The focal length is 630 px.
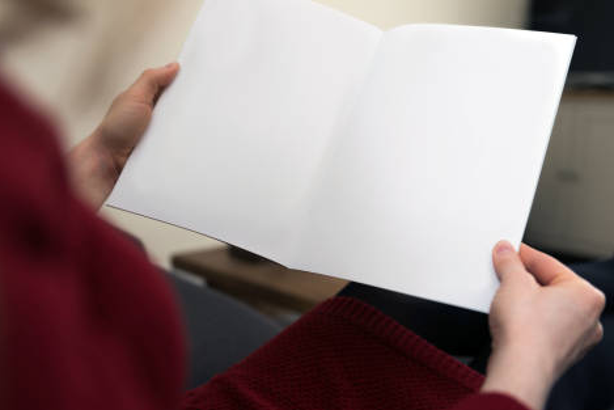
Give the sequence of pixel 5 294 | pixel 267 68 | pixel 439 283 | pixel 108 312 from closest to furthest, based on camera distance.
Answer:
pixel 5 294, pixel 108 312, pixel 439 283, pixel 267 68

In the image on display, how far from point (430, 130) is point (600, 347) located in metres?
0.40

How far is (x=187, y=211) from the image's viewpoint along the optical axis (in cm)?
64

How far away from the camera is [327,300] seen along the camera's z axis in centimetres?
64

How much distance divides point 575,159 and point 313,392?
2.75 meters

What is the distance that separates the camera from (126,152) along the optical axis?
719mm

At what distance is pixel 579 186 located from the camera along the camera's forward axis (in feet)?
9.74

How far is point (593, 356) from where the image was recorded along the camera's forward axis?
767 mm

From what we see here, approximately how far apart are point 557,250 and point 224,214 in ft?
9.31

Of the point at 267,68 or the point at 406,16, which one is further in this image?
the point at 406,16

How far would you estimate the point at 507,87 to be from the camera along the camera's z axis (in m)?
0.59

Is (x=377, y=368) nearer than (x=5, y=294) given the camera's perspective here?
No

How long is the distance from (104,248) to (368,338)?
0.38 meters

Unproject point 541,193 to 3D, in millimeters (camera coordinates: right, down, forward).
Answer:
(1171, -59, 3159)

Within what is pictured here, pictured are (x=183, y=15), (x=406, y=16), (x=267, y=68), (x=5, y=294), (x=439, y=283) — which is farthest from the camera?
(x=406, y=16)

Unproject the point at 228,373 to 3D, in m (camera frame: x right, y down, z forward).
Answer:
(-0.07, 0.16, 0.57)

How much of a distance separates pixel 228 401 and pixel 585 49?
2.98 meters

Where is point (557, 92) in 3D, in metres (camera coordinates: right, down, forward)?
(0.23, -0.10, 0.57)

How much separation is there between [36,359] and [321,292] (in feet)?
3.66

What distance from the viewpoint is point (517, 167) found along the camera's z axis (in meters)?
0.56

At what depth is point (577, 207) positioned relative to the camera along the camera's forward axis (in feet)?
9.79

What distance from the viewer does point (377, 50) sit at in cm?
69

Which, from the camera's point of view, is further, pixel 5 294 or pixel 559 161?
pixel 559 161
